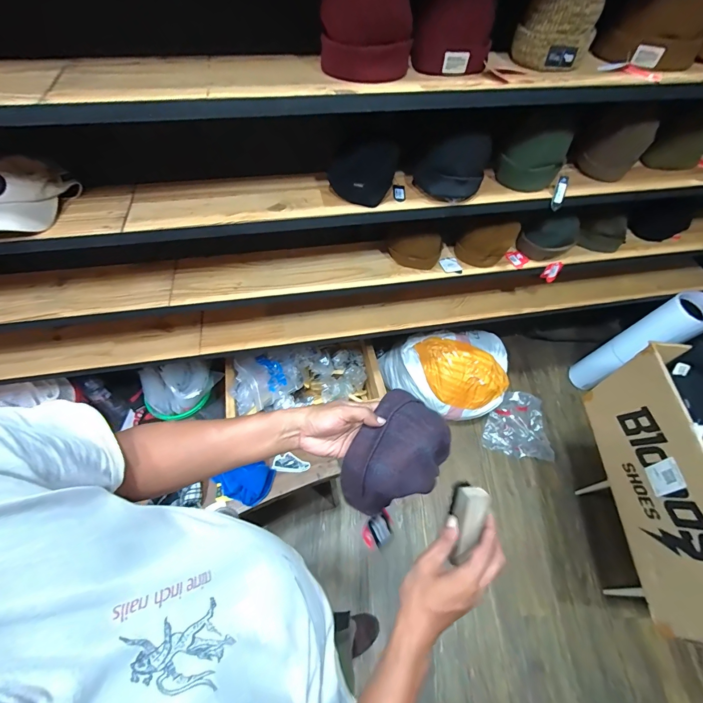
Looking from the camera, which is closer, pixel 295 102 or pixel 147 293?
pixel 295 102

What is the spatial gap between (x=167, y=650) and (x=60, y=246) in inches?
31.23

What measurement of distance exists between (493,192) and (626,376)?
72.3 centimetres

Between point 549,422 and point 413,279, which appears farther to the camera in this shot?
point 549,422

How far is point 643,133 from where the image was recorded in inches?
29.48

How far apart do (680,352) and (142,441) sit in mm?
1317

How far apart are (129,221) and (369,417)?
2.157 feet

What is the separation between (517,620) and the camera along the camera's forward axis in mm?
1205

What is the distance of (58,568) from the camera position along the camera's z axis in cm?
22.4

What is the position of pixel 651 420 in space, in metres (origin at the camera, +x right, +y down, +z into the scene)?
(0.844, 0.195, 0.941)

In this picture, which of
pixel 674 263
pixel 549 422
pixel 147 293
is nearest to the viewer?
pixel 147 293

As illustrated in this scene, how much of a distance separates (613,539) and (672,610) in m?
0.52

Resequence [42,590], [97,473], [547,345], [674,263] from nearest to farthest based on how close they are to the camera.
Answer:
[42,590] → [97,473] → [674,263] → [547,345]

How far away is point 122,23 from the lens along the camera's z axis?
711 millimetres

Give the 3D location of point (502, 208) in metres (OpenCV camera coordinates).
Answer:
(0.360, -0.340, 0.809)

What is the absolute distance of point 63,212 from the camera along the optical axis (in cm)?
72.0

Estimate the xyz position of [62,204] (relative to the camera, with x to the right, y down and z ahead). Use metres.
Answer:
(-0.617, -0.315, 0.735)

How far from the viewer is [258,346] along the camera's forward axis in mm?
1112

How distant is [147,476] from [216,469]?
0.260ft

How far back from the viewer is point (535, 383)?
172.1 cm

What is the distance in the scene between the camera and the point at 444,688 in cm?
110.1

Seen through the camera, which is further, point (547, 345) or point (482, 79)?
point (547, 345)

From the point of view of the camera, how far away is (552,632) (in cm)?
118.6
